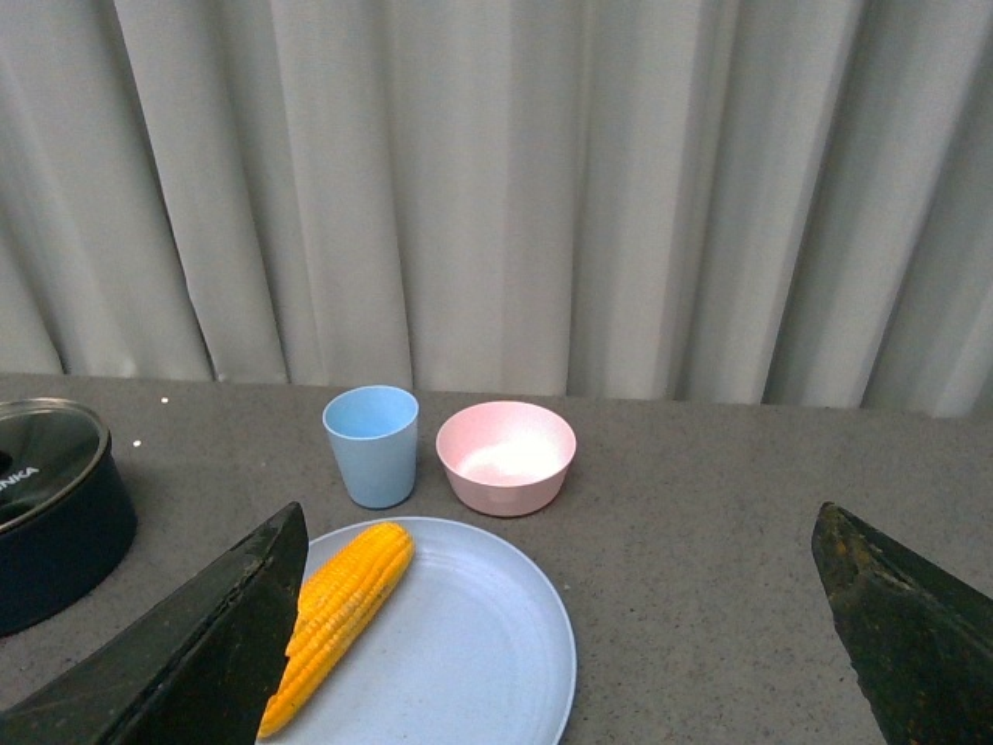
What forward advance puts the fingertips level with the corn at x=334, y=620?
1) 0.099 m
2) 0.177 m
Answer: 2
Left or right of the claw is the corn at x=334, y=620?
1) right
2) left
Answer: 2
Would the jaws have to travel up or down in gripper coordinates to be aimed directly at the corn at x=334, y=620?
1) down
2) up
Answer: 1
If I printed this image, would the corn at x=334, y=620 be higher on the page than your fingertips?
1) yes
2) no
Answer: 2
